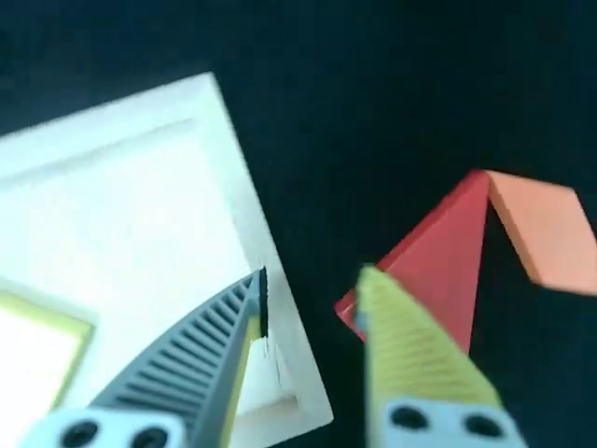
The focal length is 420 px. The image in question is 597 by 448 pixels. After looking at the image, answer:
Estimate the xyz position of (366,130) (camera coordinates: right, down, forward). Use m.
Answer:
(0.026, -0.029, 0.140)

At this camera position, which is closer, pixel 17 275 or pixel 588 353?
pixel 17 275

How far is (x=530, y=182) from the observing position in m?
0.149

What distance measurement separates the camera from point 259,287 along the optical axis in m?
0.119

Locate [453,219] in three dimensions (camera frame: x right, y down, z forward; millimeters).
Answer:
(57, 0, 147)

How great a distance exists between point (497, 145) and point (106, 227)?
0.435 feet

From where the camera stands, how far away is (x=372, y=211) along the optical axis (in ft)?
0.479

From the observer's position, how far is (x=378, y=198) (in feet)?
0.477

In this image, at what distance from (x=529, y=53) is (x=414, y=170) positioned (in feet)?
0.178

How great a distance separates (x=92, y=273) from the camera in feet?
0.440

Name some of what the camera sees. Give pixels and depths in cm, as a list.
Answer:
- red triangle (438,260): 14.9 cm
- tray (233,168): 13.5 cm

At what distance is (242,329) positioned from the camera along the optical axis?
0.107m

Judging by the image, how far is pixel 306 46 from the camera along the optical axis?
0.435ft

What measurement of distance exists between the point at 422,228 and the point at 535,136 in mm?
51

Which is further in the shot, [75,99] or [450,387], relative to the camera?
[75,99]

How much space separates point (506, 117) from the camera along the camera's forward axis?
0.146m

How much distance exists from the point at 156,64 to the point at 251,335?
0.083 meters

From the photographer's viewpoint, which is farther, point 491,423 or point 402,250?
point 402,250
